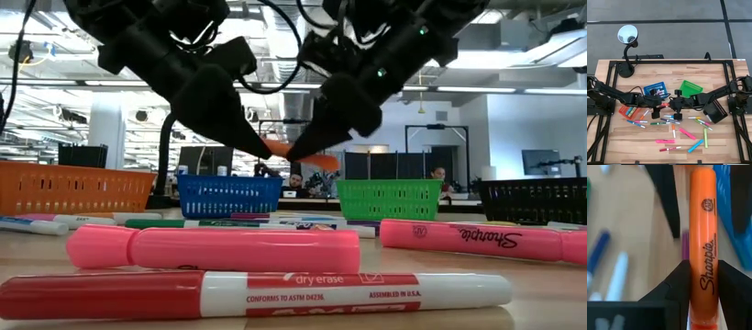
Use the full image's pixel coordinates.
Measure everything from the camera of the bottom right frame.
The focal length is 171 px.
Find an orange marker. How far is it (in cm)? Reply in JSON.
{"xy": [703, 236], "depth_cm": 9.7}
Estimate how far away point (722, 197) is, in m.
0.21
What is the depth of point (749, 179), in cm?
10.7
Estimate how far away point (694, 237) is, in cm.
9.8
